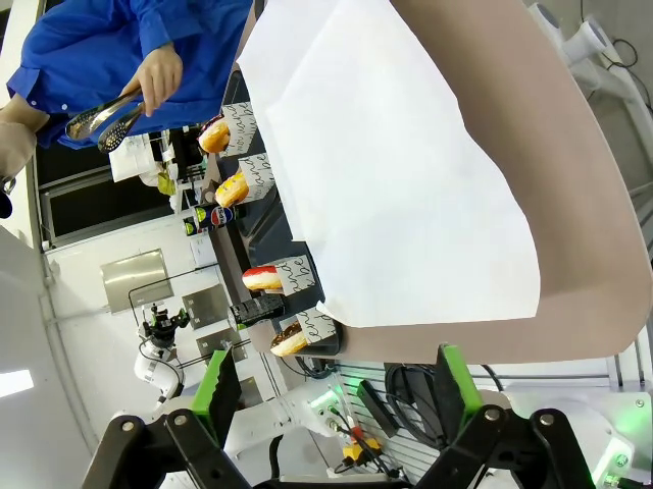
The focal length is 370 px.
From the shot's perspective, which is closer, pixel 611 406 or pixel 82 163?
pixel 611 406

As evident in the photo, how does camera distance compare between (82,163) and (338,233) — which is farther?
(82,163)

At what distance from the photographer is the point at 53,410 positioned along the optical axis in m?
2.045

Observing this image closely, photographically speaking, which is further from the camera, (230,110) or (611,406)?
(230,110)

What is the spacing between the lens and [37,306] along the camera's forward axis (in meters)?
2.428

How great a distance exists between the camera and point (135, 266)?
318.5cm

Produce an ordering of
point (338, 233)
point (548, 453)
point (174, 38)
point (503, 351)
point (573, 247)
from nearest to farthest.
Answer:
point (548, 453), point (573, 247), point (503, 351), point (338, 233), point (174, 38)

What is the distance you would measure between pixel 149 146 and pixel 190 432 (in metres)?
2.788

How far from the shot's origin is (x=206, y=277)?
3452mm

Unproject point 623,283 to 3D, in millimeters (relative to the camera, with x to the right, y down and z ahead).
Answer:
(189, 20, 181)

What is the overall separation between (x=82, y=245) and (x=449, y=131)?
367.7 cm

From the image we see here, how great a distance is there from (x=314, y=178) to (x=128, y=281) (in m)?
3.319

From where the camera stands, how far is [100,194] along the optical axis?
3151 millimetres

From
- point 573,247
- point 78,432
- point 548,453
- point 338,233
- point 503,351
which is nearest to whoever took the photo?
point 548,453

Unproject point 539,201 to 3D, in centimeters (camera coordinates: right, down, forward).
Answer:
(14.8, -3.5, 22.7)

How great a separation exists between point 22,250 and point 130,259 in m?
1.075

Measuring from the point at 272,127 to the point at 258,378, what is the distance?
11.147 ft

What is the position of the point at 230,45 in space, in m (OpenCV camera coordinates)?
(-0.205, -0.436, 0.678)

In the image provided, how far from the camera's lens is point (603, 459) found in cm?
29.2

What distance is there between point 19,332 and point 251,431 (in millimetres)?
2389

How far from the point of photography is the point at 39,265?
2674 millimetres

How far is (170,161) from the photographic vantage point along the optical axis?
2612 millimetres

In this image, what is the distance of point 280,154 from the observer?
46.9 cm
